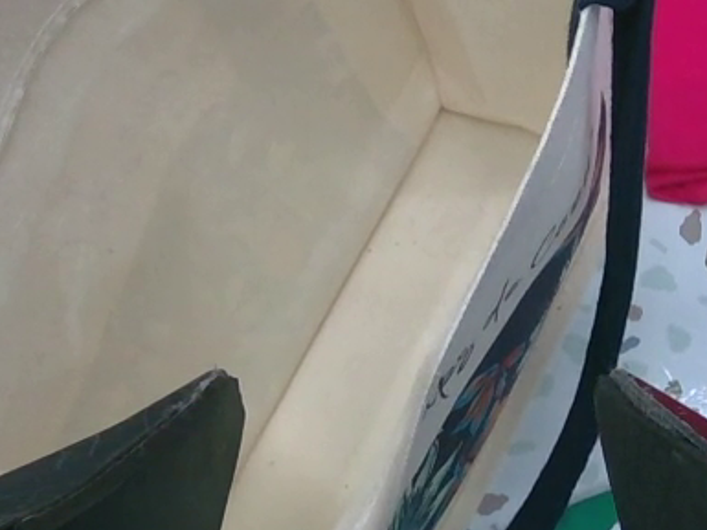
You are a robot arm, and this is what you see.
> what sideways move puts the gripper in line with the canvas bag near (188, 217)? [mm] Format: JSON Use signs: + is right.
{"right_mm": -103}
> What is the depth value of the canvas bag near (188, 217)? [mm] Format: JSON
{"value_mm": 320}
